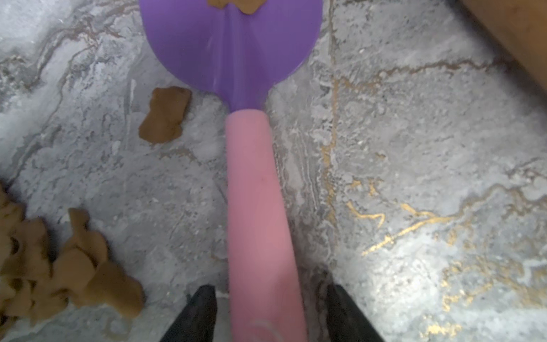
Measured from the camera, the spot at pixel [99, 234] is 11.1 centimetres away.
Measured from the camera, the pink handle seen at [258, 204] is 8.0 centimetres away.
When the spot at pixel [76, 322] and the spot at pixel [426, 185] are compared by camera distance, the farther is the spot at pixel [76, 322].
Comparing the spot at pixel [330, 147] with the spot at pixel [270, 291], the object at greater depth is the spot at pixel [330, 147].
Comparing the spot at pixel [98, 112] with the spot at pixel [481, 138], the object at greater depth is the spot at pixel [98, 112].
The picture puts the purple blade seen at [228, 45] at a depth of 9.7 centimetres.
